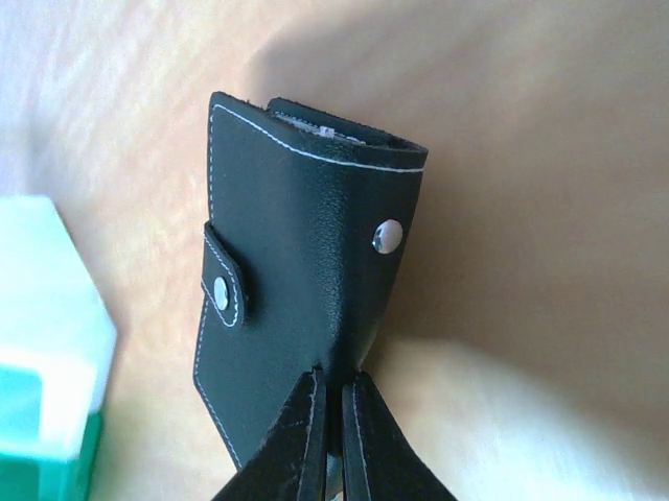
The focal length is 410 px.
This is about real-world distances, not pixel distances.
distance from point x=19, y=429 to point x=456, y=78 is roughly 0.36 m
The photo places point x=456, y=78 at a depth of 0.09 m.
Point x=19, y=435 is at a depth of 0.29 m.
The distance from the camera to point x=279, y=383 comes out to 0.10 m.
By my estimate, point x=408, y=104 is 0.10 m from the camera.
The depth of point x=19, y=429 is 0.29 m.
